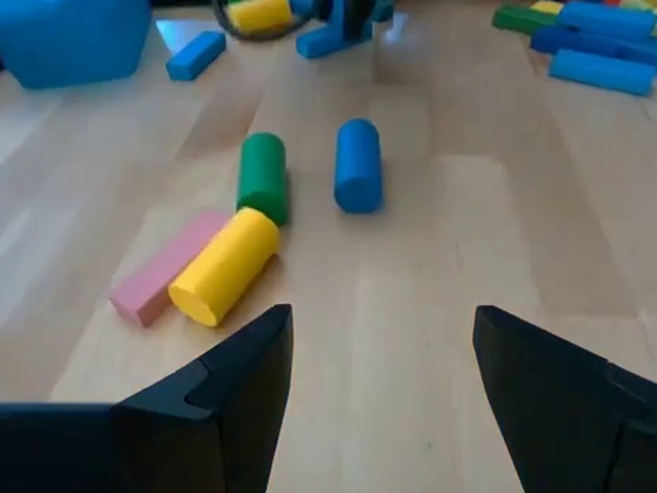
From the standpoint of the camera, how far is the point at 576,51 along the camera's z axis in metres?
0.37

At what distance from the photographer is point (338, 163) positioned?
0.28 metres

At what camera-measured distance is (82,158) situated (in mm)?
342

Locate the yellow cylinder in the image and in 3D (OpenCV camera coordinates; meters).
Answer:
[223, 264], at (-0.052, 0.009, 0.223)

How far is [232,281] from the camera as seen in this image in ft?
0.73

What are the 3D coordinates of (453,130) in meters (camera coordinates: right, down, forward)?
(0.094, -0.087, 0.331)

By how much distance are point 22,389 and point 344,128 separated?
0.23 m

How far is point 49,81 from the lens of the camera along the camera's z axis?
1.376 feet

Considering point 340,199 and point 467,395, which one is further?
point 340,199

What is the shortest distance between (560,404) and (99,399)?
0.20m

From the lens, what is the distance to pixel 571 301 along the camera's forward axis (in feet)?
0.74

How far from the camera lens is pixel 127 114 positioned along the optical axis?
382 mm

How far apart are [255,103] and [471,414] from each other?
29.8 centimetres

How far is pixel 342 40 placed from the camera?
1.414 feet

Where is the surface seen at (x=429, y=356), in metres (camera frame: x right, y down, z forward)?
(0.048, 0.053, 0.210)

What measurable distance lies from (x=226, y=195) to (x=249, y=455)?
24.4 cm

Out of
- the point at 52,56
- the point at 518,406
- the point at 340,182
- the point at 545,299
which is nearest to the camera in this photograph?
the point at 518,406
